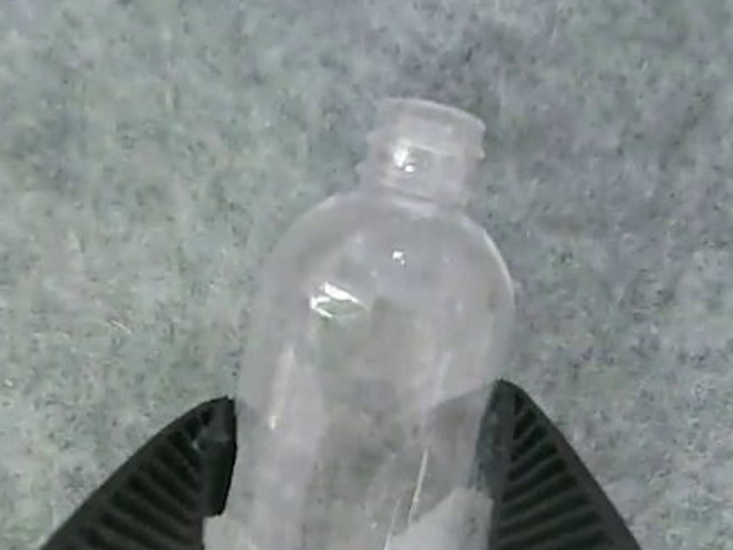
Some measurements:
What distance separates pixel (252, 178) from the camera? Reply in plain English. The estimated depth of pixel (252, 178) from the camera is 15.8 cm.
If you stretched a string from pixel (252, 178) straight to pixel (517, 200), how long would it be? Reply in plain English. The 3D distance between pixel (252, 178) and pixel (517, 200) comes to 5.7 cm.
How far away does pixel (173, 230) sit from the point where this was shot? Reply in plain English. The camera sees pixel (173, 230) at a depth of 15.8 cm.
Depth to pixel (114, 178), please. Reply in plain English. Measured from the camera, pixel (114, 178) is 15.6 cm away.
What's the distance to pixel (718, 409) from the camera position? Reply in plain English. Measured from the camera, pixel (718, 409) is 17.4 cm away.
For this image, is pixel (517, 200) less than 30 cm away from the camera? yep
